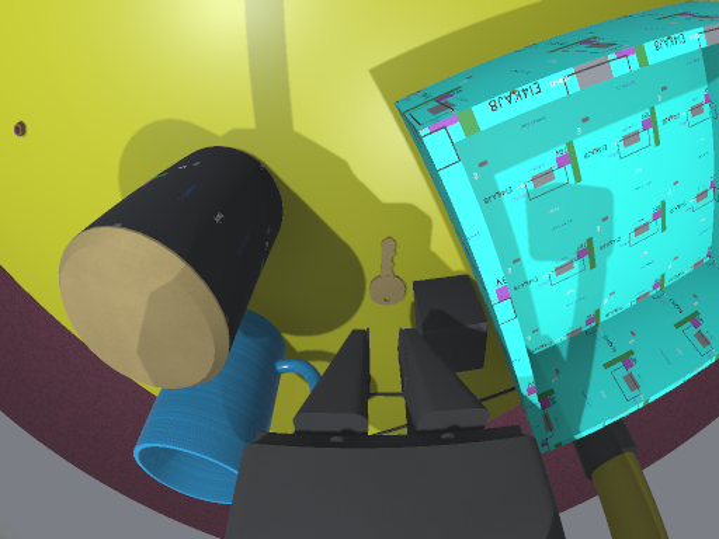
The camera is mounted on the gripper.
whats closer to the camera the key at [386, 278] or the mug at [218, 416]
The mug
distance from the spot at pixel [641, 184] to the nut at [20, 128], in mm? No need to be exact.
Approximately 428 millimetres
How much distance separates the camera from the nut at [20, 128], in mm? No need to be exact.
Approximately 158 millimetres
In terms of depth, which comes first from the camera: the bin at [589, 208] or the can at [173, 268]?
The can
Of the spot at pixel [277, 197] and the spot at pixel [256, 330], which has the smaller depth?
The spot at pixel [277, 197]
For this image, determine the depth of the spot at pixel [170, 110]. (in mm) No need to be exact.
Approximately 169 millimetres
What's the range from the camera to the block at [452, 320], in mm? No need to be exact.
Approximately 191 millimetres
